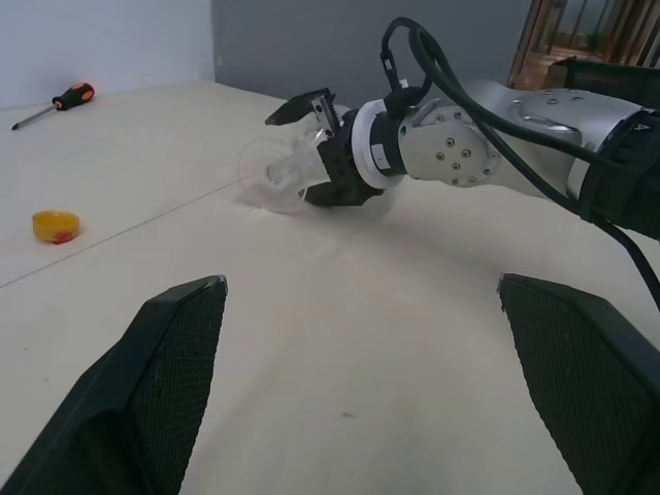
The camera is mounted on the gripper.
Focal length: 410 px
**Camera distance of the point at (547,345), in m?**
0.082 meters

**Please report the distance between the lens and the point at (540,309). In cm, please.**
8.5 centimeters

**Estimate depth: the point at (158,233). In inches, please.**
13.5 inches

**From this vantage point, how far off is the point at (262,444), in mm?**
190 millimeters

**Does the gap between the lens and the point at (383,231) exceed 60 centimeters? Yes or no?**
no

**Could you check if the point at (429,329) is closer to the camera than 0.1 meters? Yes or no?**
no

